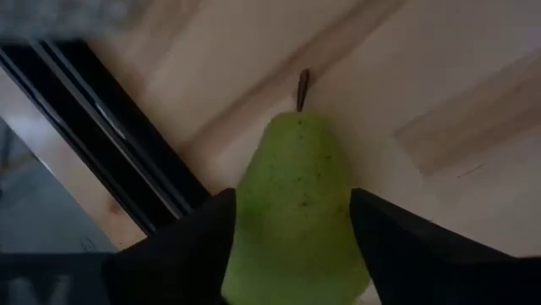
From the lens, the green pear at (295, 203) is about 11 cm away.
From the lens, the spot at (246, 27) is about 14 cm away.
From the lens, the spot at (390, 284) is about 8 cm away.
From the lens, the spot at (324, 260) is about 11 cm away.
